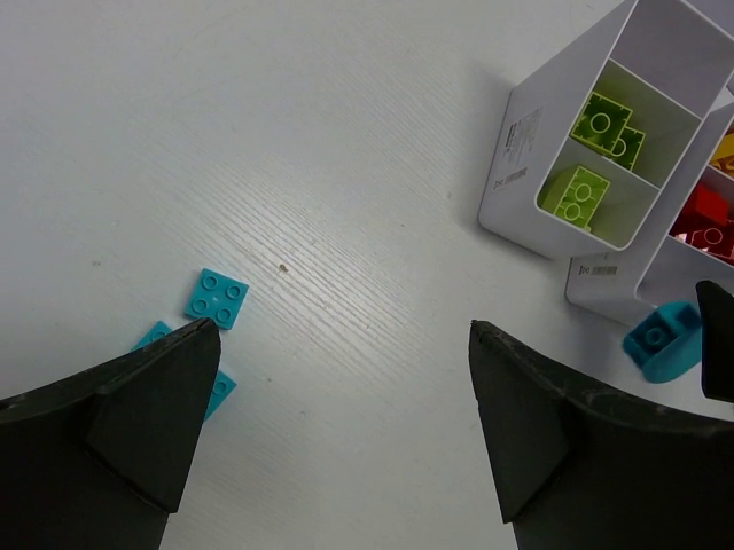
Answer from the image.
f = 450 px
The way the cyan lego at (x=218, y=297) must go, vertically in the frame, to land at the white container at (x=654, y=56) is up.
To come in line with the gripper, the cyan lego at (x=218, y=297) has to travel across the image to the right.
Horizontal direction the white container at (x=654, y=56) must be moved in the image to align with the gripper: left.
